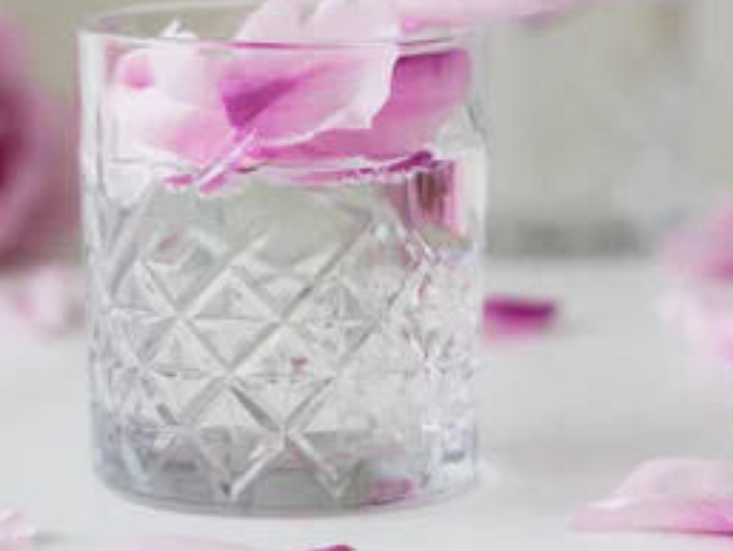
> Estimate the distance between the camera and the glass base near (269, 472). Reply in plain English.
The distance between the lens and the glass base near (269, 472) is 0.697 m.
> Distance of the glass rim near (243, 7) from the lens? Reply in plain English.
Seen from the camera, the glass rim near (243, 7) lies at a depth of 0.746 m.
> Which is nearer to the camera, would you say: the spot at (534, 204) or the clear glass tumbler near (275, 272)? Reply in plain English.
The nearer to the camera, of the spot at (534, 204) and the clear glass tumbler near (275, 272), is the clear glass tumbler near (275, 272).
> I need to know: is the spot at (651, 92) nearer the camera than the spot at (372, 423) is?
No.
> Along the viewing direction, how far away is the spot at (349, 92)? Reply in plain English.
Relative to the camera, the spot at (349, 92) sits at a depth of 0.680 m.
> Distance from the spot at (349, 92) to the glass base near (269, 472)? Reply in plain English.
The 3D distance between the glass base near (269, 472) and the spot at (349, 92) comes to 0.080 m.
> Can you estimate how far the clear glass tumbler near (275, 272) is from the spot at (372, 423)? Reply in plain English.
The Euclidean distance from the spot at (372, 423) to the clear glass tumbler near (275, 272) measures 0.038 m.
